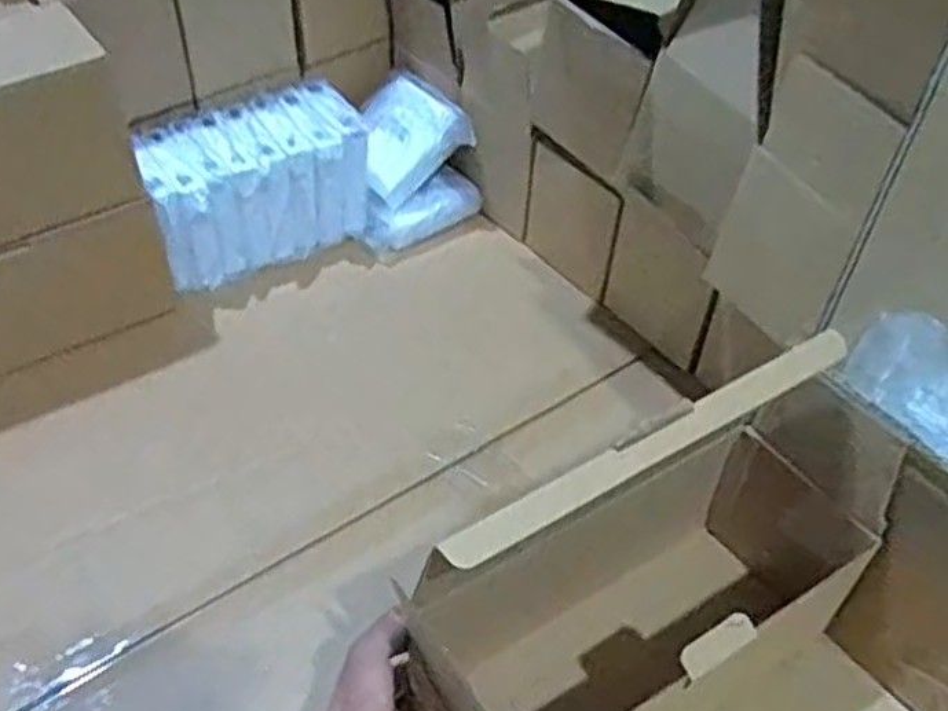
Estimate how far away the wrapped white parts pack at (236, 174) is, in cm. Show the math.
Edges: (155, 217), (367, 150)
Physical size: about 17.7 cm
Size in pixels = sqrt((367 - 155)^2 + (217 - 150)^2) = 222 px
Focal length: about 900 px
Depth = focal length * physical size / size in pixels = 900 * 17.7 / 222 = 71.8 cm
